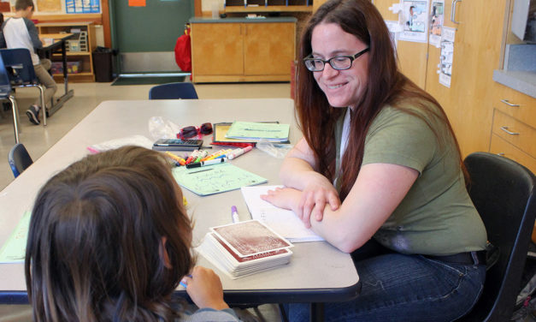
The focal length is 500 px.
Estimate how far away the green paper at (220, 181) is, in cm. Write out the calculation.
Edges: (180, 186), (266, 179)
Actual span parallel to the image plane ≈ 28.0 cm
Span in the image = √((266 − 180)² + (186 − 179)²) = 86 px
Depth = focal length × actual span / span in the image = 500 × 28.0 / 86 = 162.8 cm
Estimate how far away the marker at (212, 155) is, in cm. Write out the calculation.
Edges: (200, 160), (224, 150)
Actual span parallel to the image plane ≈ 9.7 cm
Span in the image = √((224 − 200)² + (160 − 150)²) = 26 px
Depth = focal length × actual span / span in the image = 500 × 9.7 / 26 = 186.5 cm
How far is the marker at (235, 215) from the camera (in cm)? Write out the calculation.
Edges: (232, 205), (236, 222)
Actual span parallel to the image plane ≈ 4.7 cm
Span in the image = √((236 − 232)² + (222 − 205)²) = 17 px
Depth = focal length × actual span / span in the image = 500 × 4.7 / 17 = 138.2 cm
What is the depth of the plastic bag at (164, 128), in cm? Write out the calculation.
Edges: (148, 128), (180, 128)
Actual span parallel to the image plane ≈ 13.9 cm
Span in the image = 180 − 148 = 32 px
Depth = focal length × actual span / span in the image = 500 × 13.9 / 32 = 217.2 cm
